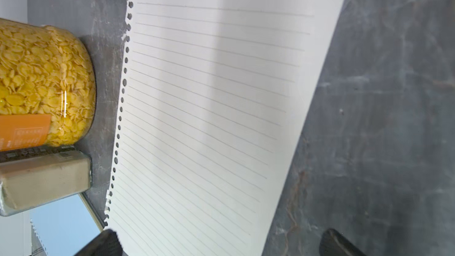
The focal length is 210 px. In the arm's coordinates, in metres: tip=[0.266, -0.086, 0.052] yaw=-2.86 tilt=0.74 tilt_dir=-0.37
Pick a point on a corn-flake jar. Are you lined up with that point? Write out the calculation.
Corn-flake jar: at (14, 79)
Where the gripper would land if lowered straight down: (262, 205)
Gap right in the image ~ -0.204 m
Gap up in the image ~ 0.080 m
Image right, in the arm's axes = (cos(yaw), sin(yaw)) = (cos(-2.86), sin(-2.86)) = (-0.961, -0.278)
Image up, in the arm's axes = (-sin(yaw), cos(yaw)) = (0.278, -0.961)
Move = gap right * image right + gap up * image up = -0.204 * (-0.961, -0.278) + 0.080 * (0.278, -0.961) = (0.218, -0.020) m
Goal = tip + move = (0.266, -0.086) + (0.218, -0.020) = (0.484, -0.106) m
Distance to move = sqrt(0.218**2 + (-0.020)**2) = 0.219 m
Lined up (within 0.02 m)? 0.219 >= 0.02, so no
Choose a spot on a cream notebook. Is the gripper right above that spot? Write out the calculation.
Cream notebook: at (227, 45)
Where the gripper would land if lowered straight down: (262, 205)
Gap right in the image ~ -0.025 m
Gap up in the image ~ 0.097 m
Image right, in the arm's axes = (cos(yaw), sin(yaw)) = (cos(-2.86), sin(-2.86)) = (-0.961, -0.278)
Image up, in the arm's axes = (-sin(yaw), cos(yaw)) = (0.278, -0.961)
Move = gap right * image right + gap up * image up = -0.025 * (-0.961, -0.278) + 0.097 * (0.278, -0.961) = (0.051, -0.086) m
Goal = tip + move = (0.266, -0.086) + (0.051, -0.086) = (0.317, -0.172) m
Distance to move = sqrt(0.051**2 + (-0.086)**2) = 0.100 m
Lined up (within 0.02 m)? 0.100 >= 0.02, so no
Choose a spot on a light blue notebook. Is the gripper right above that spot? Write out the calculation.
Light blue notebook: at (65, 223)
Where the gripper would land if lowered straight down: (262, 205)
Gap right in the image ~ -0.326 m
Gap up in the image ~ -0.109 m
Image right, in the arm's axes = (cos(yaw), sin(yaw)) = (cos(-2.86), sin(-2.86)) = (-0.961, -0.278)
Image up, in the arm's axes = (-sin(yaw), cos(yaw)) = (0.278, -0.961)
Move = gap right * image right + gap up * image up = -0.326 * (-0.961, -0.278) + (-0.109) * (0.278, -0.961) = (0.283, 0.195) m
Goal = tip + move = (0.266, -0.086) + (0.283, 0.195) = (0.549, 0.109) m
Distance to move = sqrt(0.283**2 + 0.195**2) = 0.344 m
Lined up (within 0.02 m)? 0.344 >= 0.02, so no
